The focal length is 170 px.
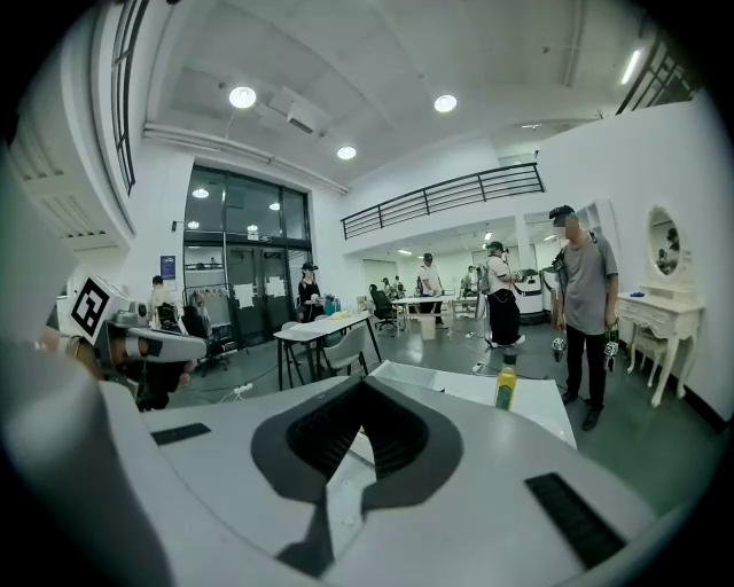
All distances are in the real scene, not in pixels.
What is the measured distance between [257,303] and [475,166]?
22.533ft

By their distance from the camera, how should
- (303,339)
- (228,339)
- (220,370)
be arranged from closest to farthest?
(303,339)
(220,370)
(228,339)

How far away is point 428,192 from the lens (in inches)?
178.33

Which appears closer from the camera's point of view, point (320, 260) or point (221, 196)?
point (221, 196)

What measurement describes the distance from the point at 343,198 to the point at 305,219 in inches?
77.21

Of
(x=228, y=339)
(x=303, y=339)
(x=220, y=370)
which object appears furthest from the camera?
(x=228, y=339)

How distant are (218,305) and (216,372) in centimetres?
158.6

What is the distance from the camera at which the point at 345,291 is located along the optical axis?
6.315 m

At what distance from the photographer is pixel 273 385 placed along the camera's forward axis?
2013mm

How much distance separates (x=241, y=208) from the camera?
3.896m

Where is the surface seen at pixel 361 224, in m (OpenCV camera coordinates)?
(-0.121, -2.439, 6.023)

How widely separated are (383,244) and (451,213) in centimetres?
229.5

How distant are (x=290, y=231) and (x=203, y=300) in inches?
130.54

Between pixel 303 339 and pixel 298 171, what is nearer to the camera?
pixel 303 339

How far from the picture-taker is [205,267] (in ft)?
10.211

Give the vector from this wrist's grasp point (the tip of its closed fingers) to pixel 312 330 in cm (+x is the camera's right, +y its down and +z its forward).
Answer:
(-56.7, 37.3, 172.1)

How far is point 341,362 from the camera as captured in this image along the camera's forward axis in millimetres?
1571

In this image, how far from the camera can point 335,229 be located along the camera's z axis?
624.6cm

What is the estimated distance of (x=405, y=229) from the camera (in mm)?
4950

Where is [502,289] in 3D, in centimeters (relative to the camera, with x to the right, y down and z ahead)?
(187.3, -3.0, 200.5)

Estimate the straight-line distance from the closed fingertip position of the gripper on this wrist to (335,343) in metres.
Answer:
2.196

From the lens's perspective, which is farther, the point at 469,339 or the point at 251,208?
the point at 251,208

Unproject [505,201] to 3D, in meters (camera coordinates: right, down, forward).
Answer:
(3.337, -2.162, 3.204)

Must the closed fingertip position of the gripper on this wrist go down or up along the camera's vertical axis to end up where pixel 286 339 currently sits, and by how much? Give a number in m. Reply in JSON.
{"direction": "down", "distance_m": 0.427}

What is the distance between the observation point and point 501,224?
3.687 m

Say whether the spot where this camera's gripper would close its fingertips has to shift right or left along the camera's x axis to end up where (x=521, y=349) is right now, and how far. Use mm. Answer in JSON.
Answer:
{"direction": "right", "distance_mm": 2253}

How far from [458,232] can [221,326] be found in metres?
6.507
